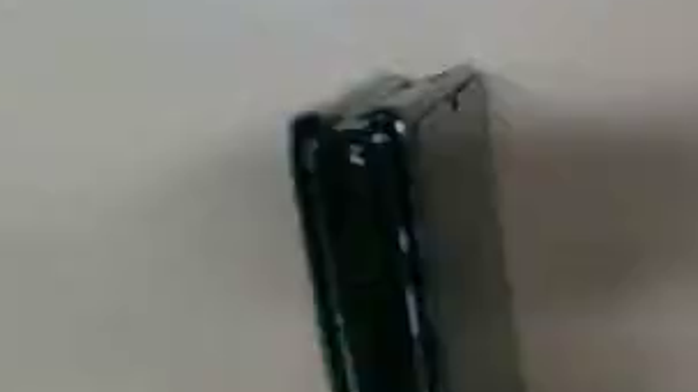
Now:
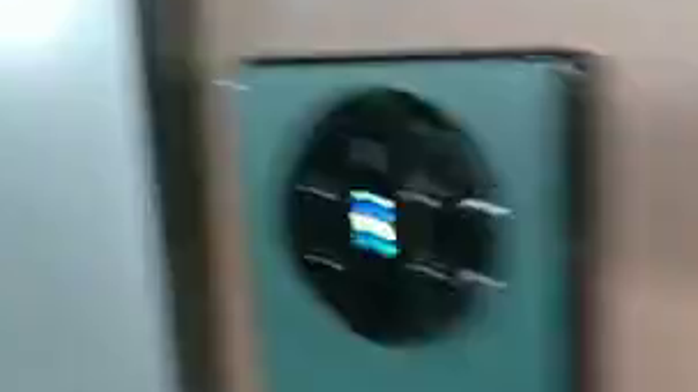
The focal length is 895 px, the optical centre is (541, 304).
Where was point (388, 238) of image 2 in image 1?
out of view
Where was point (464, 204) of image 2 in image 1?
out of view
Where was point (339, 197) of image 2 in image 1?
out of view
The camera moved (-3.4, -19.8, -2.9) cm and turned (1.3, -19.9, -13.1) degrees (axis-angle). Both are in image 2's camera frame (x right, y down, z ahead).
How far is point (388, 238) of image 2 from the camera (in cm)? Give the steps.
Same point in image 1: out of view, so can't triangulate
Depth ~ 15.9 cm
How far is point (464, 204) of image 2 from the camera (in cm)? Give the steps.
Same point in image 1: out of view, so can't triangulate
Depth ~ 15.1 cm
